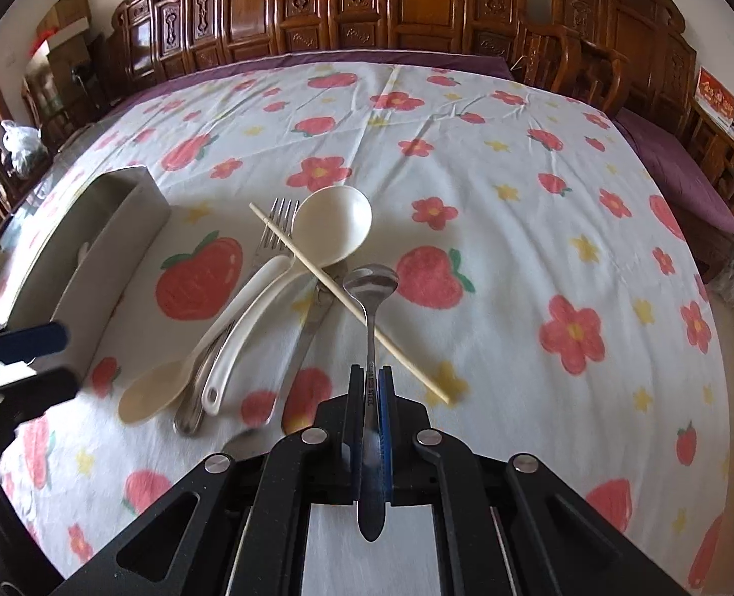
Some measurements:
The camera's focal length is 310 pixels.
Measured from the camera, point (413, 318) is 18.6 cm away.
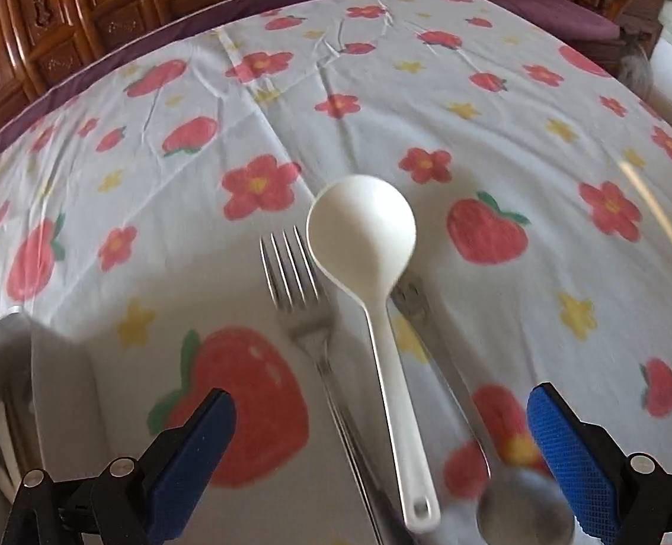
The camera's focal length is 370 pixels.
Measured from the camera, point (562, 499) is 11.2 cm away.
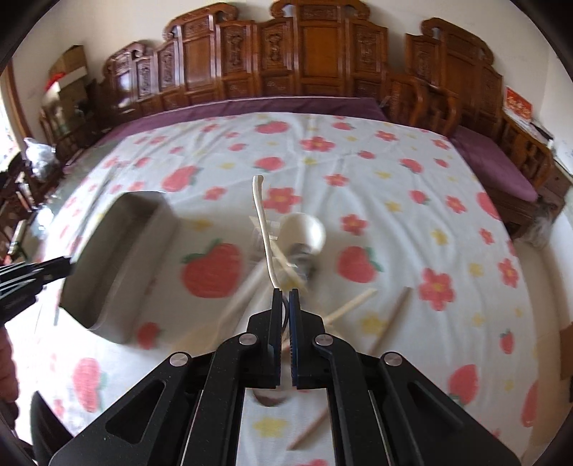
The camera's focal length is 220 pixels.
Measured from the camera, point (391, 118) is 75.7 cm away.
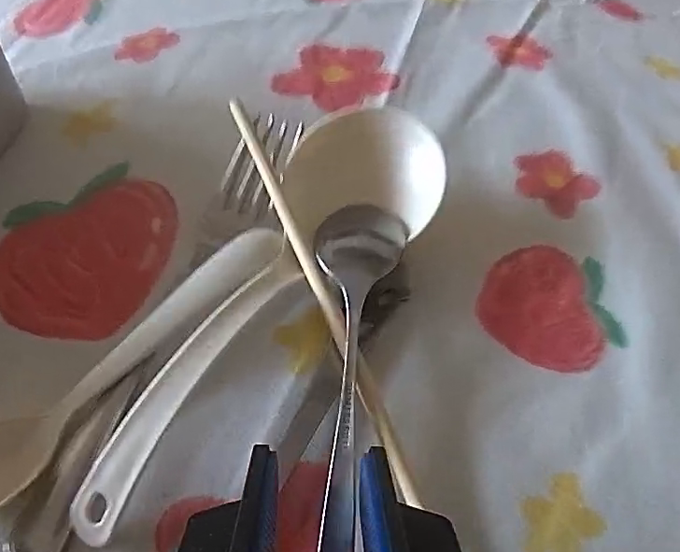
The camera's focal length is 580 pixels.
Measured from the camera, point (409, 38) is 27.9 cm away.
